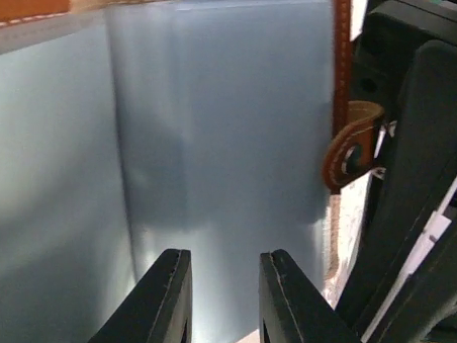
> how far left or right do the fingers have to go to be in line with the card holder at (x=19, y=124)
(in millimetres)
36 millimetres left
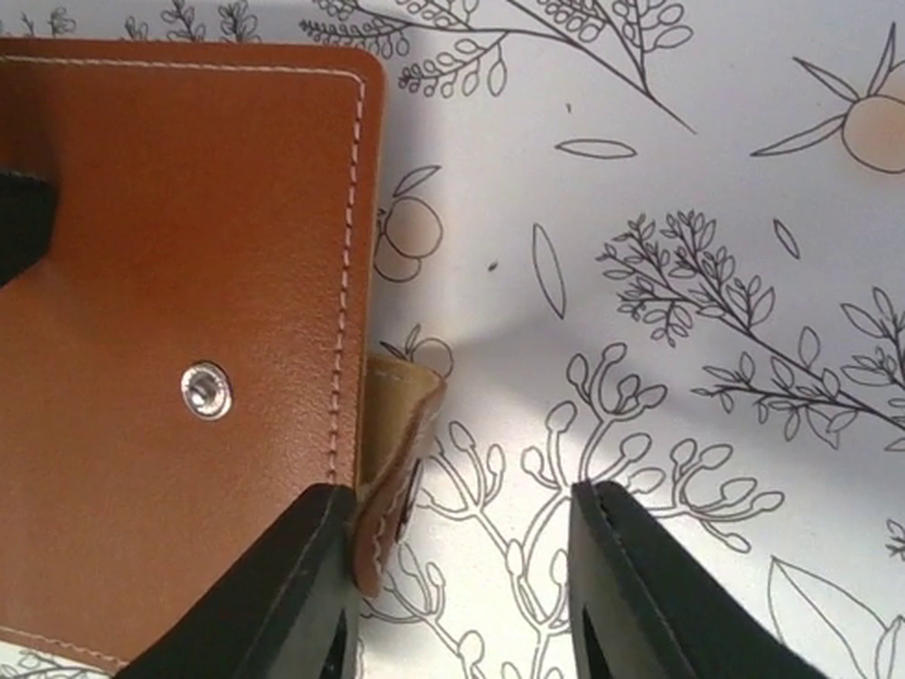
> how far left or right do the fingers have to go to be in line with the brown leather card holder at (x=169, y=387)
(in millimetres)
47 millimetres left
